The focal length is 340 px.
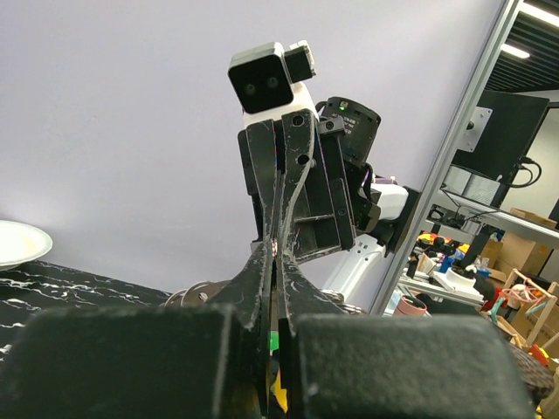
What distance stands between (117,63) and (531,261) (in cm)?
472.2

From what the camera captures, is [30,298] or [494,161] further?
[494,161]

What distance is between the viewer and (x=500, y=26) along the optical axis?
2.322 feet

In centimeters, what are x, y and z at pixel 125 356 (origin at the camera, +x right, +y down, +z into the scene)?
(-1.5, 1.4, 3.2)

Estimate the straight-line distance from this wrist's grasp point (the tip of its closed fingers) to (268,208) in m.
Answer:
0.056

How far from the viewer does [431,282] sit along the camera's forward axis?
1.315m

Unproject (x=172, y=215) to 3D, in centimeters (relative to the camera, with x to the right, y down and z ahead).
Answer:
(-25.6, 0.6, 80.3)

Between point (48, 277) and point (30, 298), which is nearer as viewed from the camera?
point (30, 298)

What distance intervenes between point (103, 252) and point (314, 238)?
0.743 metres

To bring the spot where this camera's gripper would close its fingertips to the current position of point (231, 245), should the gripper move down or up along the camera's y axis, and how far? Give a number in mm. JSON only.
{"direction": "down", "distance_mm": 61}

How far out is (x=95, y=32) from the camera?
684 mm

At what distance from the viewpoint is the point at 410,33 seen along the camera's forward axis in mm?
712

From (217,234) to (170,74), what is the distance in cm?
36.9

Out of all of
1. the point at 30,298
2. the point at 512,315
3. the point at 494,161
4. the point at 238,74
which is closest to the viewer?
the point at 238,74

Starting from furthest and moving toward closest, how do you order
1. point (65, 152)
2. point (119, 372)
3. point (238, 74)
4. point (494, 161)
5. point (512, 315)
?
point (512, 315) → point (494, 161) → point (65, 152) → point (238, 74) → point (119, 372)

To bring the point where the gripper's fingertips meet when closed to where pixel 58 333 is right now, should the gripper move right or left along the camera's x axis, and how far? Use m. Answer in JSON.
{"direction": "left", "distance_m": 0.020}

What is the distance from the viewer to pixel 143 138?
2.462 feet

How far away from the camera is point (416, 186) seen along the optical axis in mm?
812

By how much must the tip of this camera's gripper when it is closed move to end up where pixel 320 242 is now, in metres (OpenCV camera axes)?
(0.030, 0.001, 0.085)

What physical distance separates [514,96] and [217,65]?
0.724 m

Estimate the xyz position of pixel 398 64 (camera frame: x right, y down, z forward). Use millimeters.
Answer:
(254, -321, 729)

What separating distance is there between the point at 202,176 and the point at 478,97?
646mm

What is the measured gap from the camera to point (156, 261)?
833mm

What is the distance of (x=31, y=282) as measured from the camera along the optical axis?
0.674 m

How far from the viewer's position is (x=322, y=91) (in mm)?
737

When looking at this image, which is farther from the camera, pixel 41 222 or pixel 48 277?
pixel 41 222

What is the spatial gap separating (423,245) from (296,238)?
1.189 meters
